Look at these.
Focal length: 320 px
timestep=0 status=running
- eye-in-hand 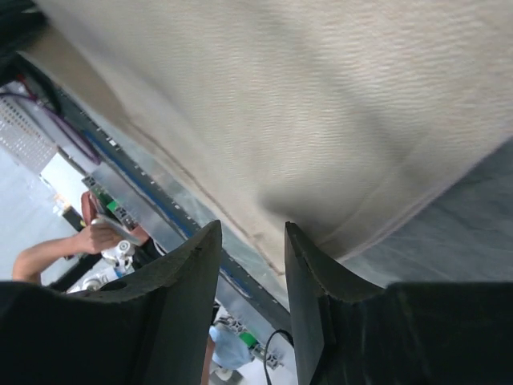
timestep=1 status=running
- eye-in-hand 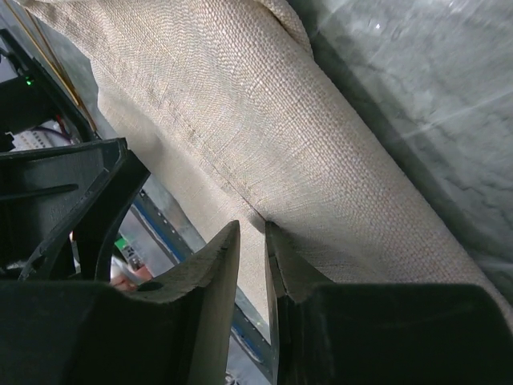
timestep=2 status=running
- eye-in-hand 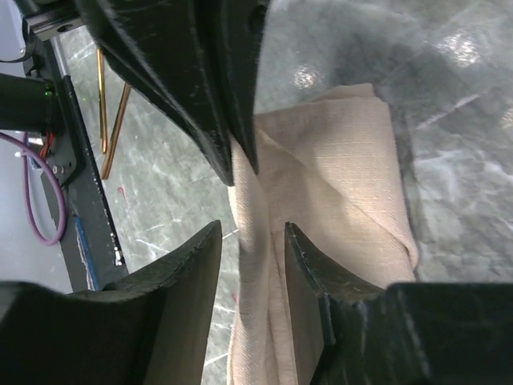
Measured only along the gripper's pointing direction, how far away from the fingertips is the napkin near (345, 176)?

1.9 cm more.

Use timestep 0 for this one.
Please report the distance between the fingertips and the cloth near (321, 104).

Approximately 7.4 cm.

